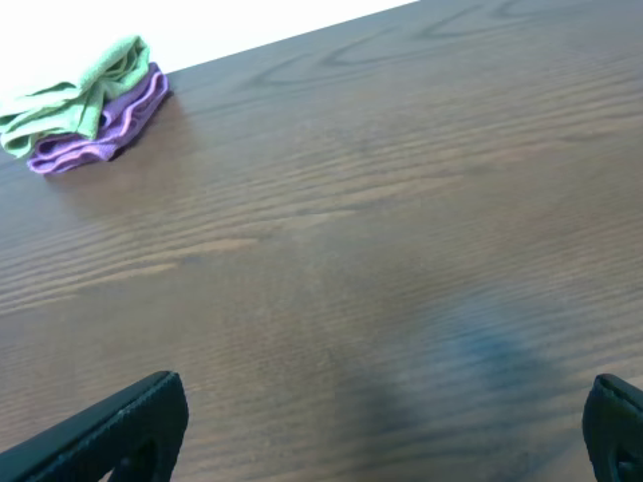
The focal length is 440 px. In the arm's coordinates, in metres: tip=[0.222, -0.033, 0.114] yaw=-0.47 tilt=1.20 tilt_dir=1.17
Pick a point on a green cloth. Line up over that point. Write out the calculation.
Green cloth: at (51, 107)
Spot straight below the gripper: below the picture
Error right in the picture ≈ -0.302 m
Error up in the picture ≈ 0.301 m
Picture right, in the arm's axes = (cos(yaw), sin(yaw)) = (cos(-0.47), sin(-0.47)) = (0.892, -0.453)
Picture up, in the arm's axes = (-sin(yaw), cos(yaw)) = (0.453, 0.892)
Move = error right * picture right + error up * picture up = -0.302 * (0.892, -0.453) + 0.301 * (0.453, 0.892) = (-0.133, 0.405) m
New position = tip + move = (0.222, -0.033) + (-0.133, 0.405) = (0.089, 0.372) m
Length of the move = sqrt((-0.133)^2 + 0.405^2) = 0.426 m
Lined up to begin with (within 0.02 m)? 0.426 >= 0.02, so no
